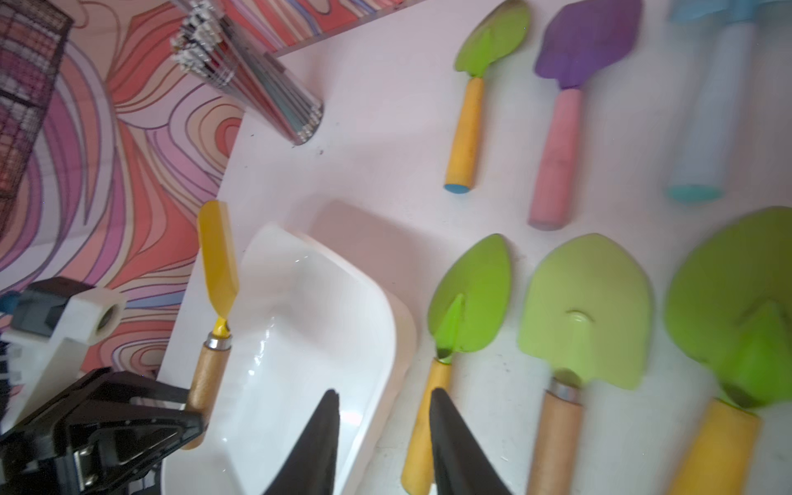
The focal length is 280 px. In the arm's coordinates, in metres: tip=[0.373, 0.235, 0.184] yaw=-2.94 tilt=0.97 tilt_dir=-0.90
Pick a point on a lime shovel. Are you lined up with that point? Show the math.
Lime shovel: pixel (468, 305)
Where the gripper would land if lowered straight down: (497, 380)
Gap right in the picture ≈ -0.009 m
Gap up in the picture ≈ 0.054 m
Picture right, in the arm's axes = (cos(yaw), sin(yaw)) = (cos(-2.94), sin(-2.94)) = (-0.980, -0.200)
Picture up, in the arm's axes = (-sin(yaw), cos(yaw)) = (0.200, -0.980)
Move = gap right × picture right + gap up × picture up = -0.009 × (-0.980, -0.200) + 0.054 × (0.200, -0.980) = (0.020, -0.051) m
Goal = tip + move = (0.373, 0.235) + (0.020, -0.051) = (0.393, 0.184) m
Distance to move = √(0.020² + (-0.051)²) = 0.055 m
Lined up (within 0.02 m)? 0.055 ≥ 0.02, so no
